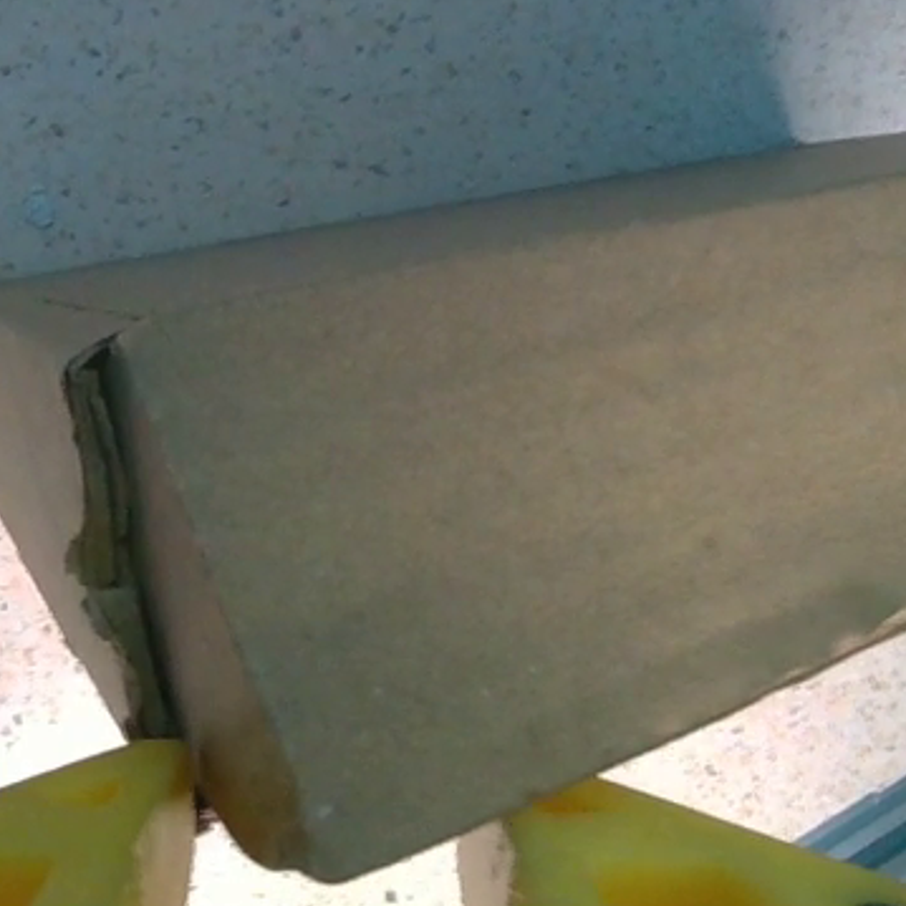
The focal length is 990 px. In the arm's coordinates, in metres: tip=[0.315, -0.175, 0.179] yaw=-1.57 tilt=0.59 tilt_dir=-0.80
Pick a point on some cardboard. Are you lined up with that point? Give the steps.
Cardboard: pixel (425, 513)
Where the gripper would land: (34, 529)
Offset right in the image ≈ 0.005 m
Offset up in the image ≈ 0.029 m
Image right, in the arm's axes = (cos(yaw), sin(yaw)) = (cos(-1.57), sin(-1.57)) = (0.001, -1.000)
Image up, in the arm's axes = (-sin(yaw), cos(yaw)) = (1.000, 0.001)
Move = offset right × image right + offset up × image up = 0.005 × (0.001, -1.000) + 0.029 × (1.000, 0.001) = (0.029, -0.005) m
Target = tip + move = (0.315, -0.175) + (0.029, -0.005) = (0.344, -0.180) m
Length of the move = √(0.029² + (-0.005)²) = 0.029 m
Lined up (within 0.02 m)? 0.029 ≥ 0.02, so no
